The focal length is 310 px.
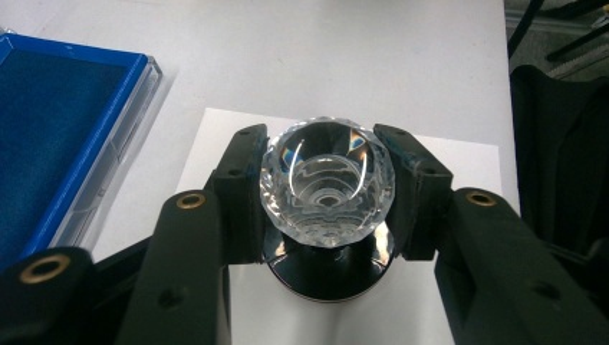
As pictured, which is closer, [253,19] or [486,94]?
[486,94]

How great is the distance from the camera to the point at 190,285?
0.054 meters

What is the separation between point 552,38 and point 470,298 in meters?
1.433

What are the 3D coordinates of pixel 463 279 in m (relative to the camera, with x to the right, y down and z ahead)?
(0.037, 0.025, 0.072)

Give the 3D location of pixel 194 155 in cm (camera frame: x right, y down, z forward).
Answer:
(-5.4, -0.8, 15.3)

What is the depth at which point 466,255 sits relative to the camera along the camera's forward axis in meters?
0.067

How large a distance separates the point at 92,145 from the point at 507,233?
0.159m

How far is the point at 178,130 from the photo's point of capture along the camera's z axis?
0.159 meters

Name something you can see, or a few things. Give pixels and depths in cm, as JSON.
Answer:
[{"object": "small white paper sheet", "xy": [460, 163], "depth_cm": 14.7}]

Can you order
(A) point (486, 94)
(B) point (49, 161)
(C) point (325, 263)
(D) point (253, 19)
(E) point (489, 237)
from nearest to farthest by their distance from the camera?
(E) point (489, 237)
(C) point (325, 263)
(B) point (49, 161)
(A) point (486, 94)
(D) point (253, 19)

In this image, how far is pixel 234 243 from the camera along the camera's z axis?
0.086m

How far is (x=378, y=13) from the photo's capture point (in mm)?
189

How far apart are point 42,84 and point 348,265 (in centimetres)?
17.3

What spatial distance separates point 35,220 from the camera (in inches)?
4.98

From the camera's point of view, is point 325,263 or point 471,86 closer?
point 325,263

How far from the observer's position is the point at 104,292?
66 mm

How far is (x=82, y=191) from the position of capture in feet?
0.438
